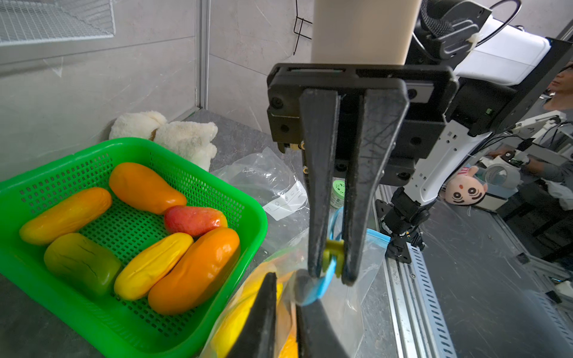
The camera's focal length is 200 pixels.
Is the yellow mango at (156, 260) small enough across to fit a 0.026 metres opening? -> no
what is distance between the yellow mango at (156, 260) and the green basket at (102, 325) -> 0.099 metres
